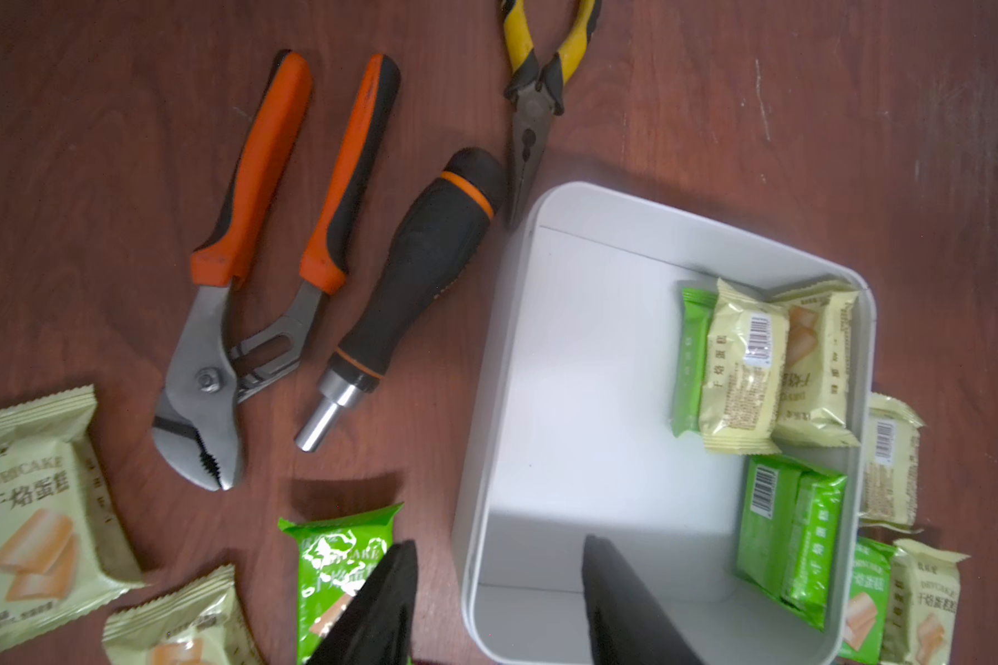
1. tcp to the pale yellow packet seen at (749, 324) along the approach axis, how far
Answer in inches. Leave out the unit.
4.6
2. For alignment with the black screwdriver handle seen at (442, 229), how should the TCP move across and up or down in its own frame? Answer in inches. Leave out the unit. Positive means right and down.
[-1.1, -2.1]
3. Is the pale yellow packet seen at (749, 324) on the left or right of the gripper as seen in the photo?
right
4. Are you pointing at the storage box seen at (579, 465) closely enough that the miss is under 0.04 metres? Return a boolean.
False
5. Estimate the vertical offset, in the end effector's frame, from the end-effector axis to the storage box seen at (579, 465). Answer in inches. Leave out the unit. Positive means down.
2.6
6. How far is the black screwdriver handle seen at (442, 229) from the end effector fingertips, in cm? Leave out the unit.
12.5
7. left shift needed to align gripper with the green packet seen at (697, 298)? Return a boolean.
False
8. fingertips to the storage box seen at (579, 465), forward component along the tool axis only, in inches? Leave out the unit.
3.8
